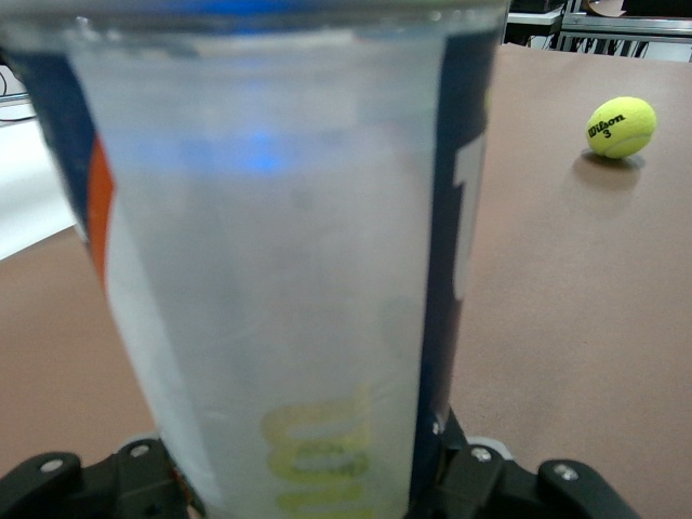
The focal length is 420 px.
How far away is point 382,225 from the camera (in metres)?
0.068

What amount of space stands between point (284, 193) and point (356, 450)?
0.184 ft

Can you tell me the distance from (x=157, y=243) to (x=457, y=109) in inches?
2.04

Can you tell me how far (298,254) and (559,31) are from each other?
5.771ft

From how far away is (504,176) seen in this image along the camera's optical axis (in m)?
0.477

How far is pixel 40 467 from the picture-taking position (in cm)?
10.0

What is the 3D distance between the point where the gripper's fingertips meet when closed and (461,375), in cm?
12.7

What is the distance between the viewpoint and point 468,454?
113 millimetres

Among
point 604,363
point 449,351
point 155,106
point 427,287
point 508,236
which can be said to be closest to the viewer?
point 155,106

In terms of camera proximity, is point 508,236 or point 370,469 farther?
point 508,236

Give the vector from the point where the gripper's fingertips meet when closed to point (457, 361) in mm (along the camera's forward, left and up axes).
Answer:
(106, -80, -1)

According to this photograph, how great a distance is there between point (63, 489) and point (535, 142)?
59.6 centimetres

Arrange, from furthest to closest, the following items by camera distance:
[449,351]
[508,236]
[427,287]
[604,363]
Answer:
[508,236] → [604,363] → [449,351] → [427,287]

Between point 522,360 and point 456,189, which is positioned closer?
point 456,189

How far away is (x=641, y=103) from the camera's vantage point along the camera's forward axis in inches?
18.44

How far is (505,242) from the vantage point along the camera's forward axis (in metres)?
0.375

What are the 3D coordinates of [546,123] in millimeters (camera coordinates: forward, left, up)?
(609, -288, 205)

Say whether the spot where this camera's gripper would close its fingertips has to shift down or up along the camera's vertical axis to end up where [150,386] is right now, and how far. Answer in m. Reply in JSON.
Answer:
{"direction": "up", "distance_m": 0.037}

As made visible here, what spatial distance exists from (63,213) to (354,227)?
50.1cm

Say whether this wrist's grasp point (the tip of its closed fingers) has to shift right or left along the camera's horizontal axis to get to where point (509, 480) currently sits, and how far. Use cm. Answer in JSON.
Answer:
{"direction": "right", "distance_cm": 5.0}

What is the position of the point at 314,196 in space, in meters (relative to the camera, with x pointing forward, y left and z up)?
(0.063, 0.005, 0.010)

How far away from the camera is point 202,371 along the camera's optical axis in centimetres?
7.6

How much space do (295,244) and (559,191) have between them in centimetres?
45.1

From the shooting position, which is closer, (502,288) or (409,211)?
(409,211)

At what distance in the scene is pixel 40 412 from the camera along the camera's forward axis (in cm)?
24.9

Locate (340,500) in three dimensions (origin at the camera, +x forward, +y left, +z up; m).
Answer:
(0.093, 0.002, -0.053)

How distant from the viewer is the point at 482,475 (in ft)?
0.337
